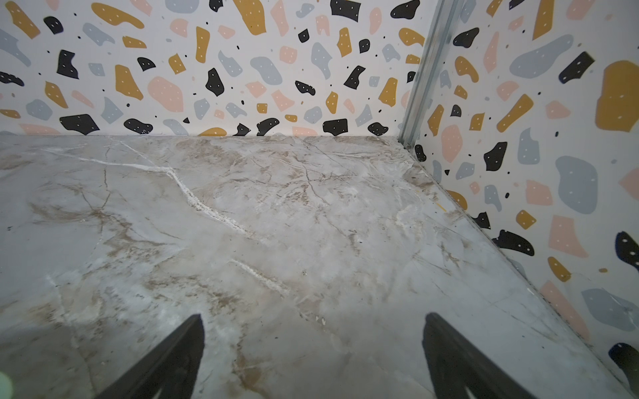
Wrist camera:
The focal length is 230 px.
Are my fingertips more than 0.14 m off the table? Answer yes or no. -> no
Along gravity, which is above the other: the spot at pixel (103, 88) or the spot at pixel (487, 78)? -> spot at pixel (487, 78)
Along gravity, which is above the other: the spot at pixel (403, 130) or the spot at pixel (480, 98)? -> spot at pixel (480, 98)
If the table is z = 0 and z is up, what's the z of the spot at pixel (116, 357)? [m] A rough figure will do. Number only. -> 0.00
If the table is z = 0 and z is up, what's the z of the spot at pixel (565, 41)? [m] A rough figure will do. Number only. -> 0.18
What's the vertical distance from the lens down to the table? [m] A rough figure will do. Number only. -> 0.19
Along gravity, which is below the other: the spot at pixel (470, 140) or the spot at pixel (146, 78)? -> spot at pixel (470, 140)
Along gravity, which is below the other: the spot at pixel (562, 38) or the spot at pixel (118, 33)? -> spot at pixel (118, 33)
